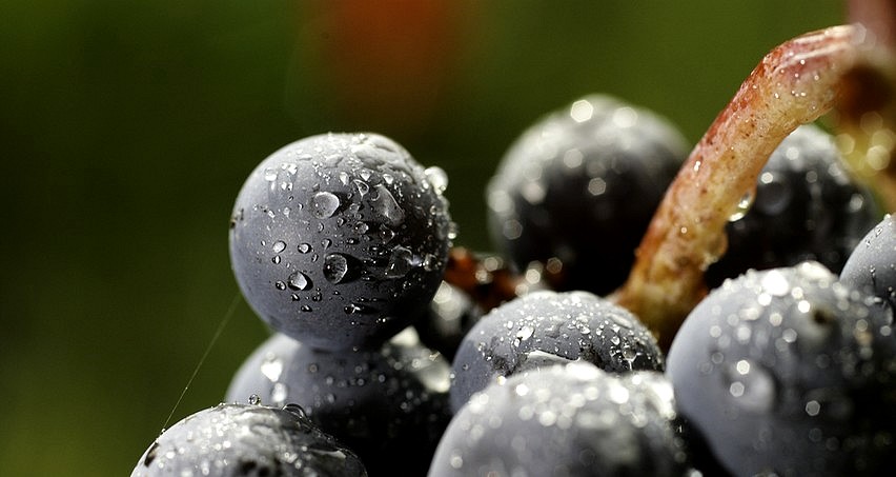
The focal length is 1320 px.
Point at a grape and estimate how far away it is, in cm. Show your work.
Location: (340, 239)
Edge pixels: (241, 287), (443, 189)
Span in pixels = sqrt((443 - 241)**2 + (287 - 189)**2) = 225 px
Actual span ~ 1.5 cm
Distance = focal length * actual span / span in pixels = 1320 * 1.5 / 225 = 8.8 cm
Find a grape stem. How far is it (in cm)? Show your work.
Location: (732, 171)
Edge pixels: (634, 313), (842, 25)
Span in pixels = sqrt((842 - 634)**2 + (313 - 25)**2) = 355 px
Actual span ~ 2.4 cm
Distance = focal length * actual span / span in pixels = 1320 * 2.4 / 355 = 8.9 cm
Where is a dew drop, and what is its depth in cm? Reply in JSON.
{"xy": [751, 385], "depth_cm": 7.3}
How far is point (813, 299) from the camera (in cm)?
7.4
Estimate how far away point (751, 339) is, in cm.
7.3
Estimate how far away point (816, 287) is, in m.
0.074
